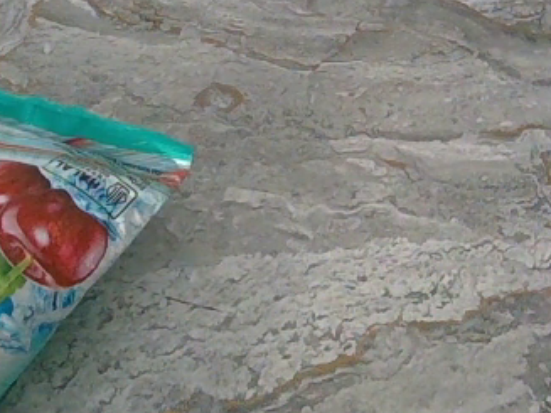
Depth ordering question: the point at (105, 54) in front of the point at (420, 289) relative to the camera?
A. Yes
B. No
B. No
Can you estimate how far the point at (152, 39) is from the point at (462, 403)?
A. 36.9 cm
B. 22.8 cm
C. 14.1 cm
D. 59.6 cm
C. 14.1 cm
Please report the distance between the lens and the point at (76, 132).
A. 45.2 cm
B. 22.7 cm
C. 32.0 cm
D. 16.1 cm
D. 16.1 cm
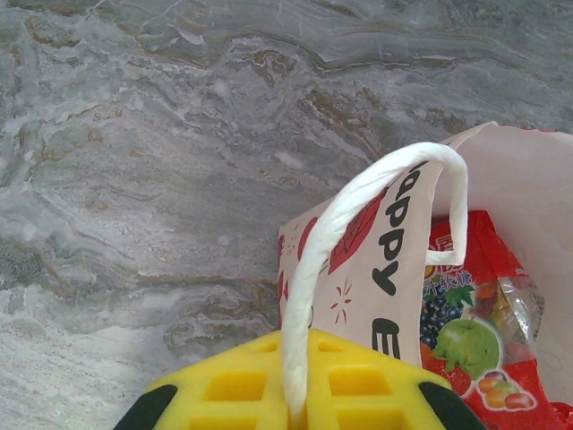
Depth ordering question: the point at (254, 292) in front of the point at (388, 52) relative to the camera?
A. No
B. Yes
B. Yes
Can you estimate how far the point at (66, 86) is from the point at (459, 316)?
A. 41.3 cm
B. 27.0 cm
A. 41.3 cm
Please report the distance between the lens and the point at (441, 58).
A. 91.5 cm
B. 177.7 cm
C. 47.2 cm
C. 47.2 cm
